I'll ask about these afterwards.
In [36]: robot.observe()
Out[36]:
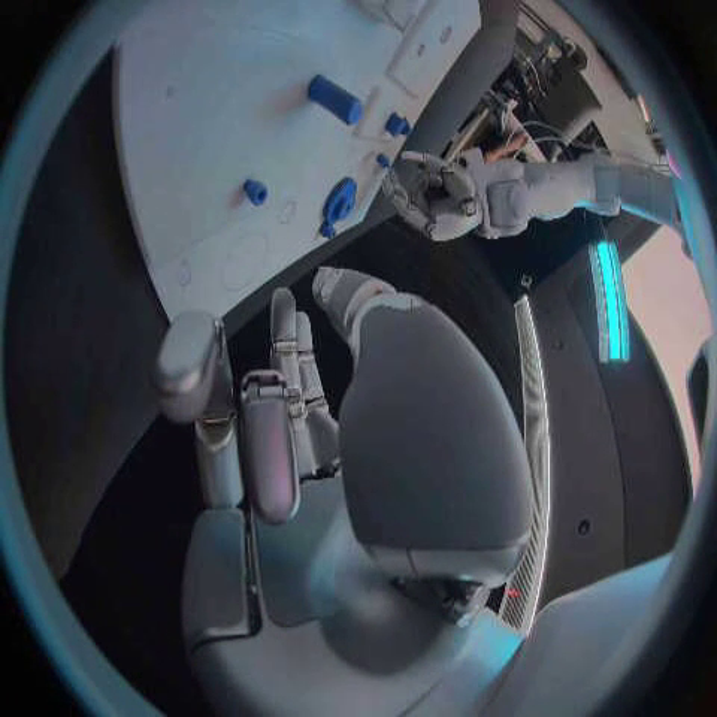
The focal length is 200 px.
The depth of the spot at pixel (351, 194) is 9.8 inches.
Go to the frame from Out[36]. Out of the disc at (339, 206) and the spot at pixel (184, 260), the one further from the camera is the disc at (339, 206).
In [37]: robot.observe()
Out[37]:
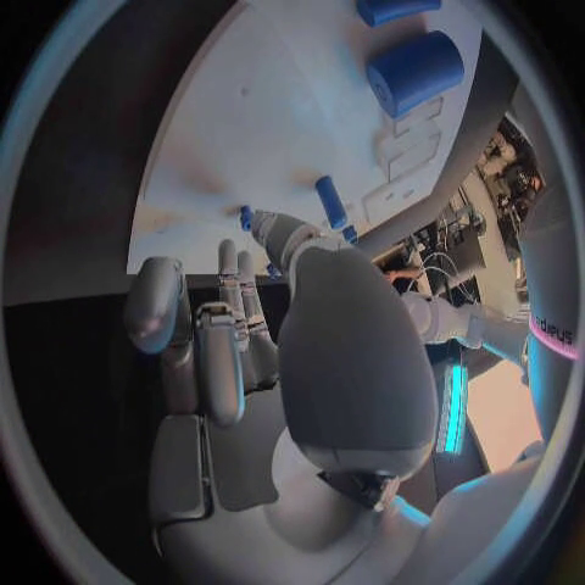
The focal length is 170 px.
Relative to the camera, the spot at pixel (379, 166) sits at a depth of 5.9 inches.
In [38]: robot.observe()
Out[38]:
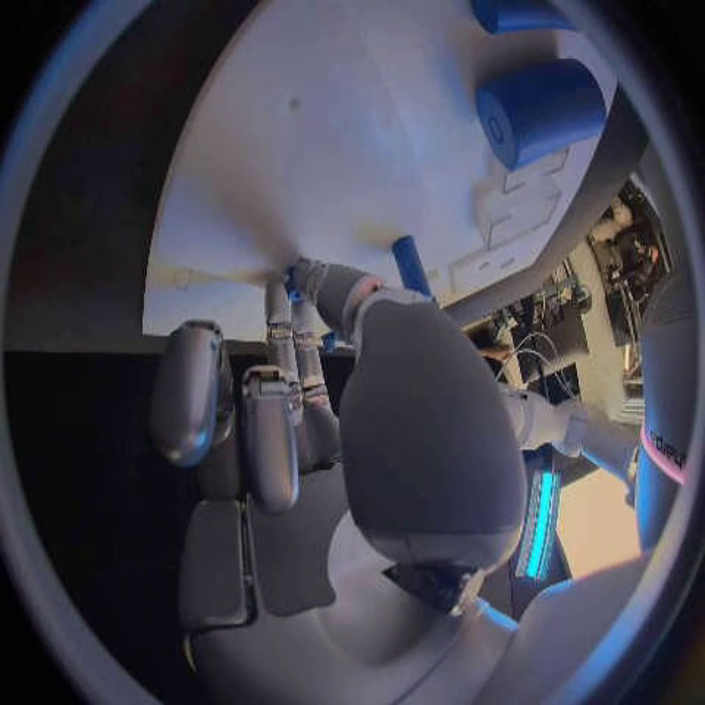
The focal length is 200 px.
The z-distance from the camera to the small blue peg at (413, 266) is 4.4 inches.
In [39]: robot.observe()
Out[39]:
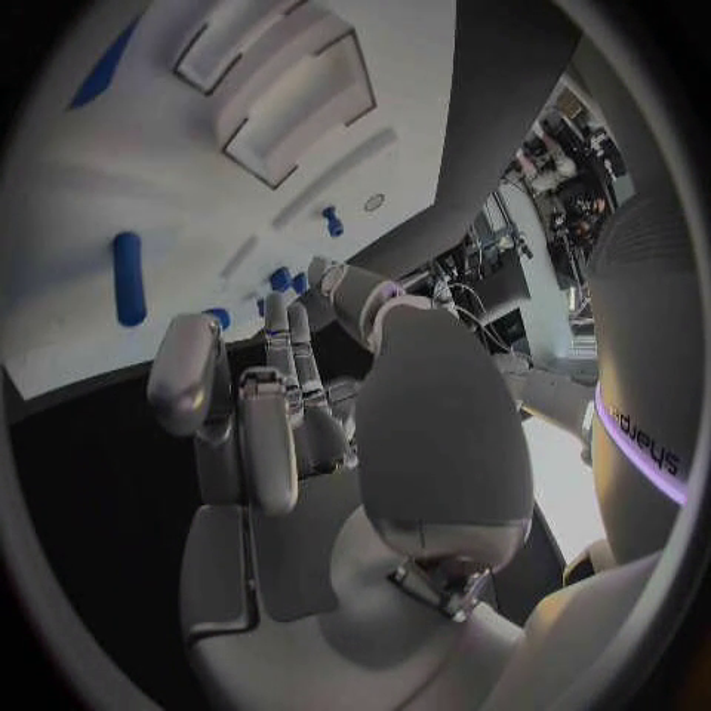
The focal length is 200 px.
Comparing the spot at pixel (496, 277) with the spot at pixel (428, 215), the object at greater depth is the spot at pixel (496, 277).
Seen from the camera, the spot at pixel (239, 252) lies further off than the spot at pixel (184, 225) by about 2.3 inches.
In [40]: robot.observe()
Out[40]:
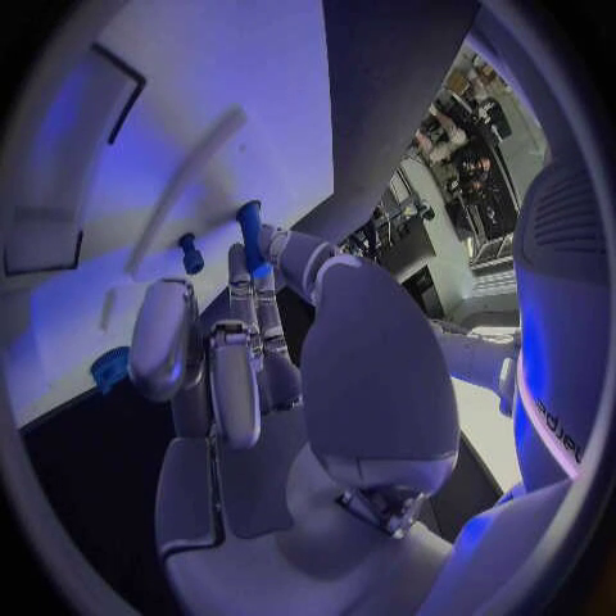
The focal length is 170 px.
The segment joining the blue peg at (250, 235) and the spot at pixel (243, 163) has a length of 1.5 inches.
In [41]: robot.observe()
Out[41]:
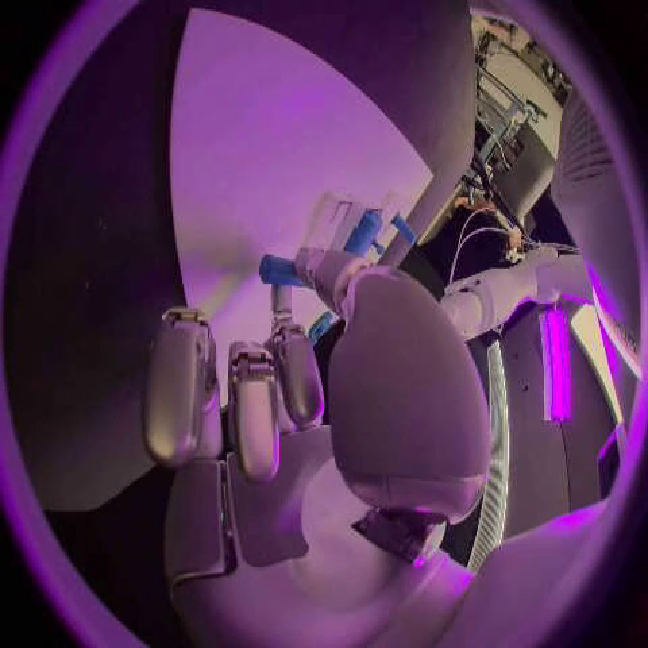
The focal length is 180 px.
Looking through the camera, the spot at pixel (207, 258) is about 3.7 inches away.
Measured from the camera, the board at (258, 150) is 2.9 inches away.
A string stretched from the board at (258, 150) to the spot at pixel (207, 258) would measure 2.3 inches.
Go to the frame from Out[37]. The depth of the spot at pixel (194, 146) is 3.0 inches.
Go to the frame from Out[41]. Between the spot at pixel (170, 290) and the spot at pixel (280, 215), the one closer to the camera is the spot at pixel (170, 290).
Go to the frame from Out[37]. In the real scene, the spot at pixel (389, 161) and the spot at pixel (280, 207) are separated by 4.6 inches, point to point.
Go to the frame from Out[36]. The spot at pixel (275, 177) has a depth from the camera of 5.3 inches.
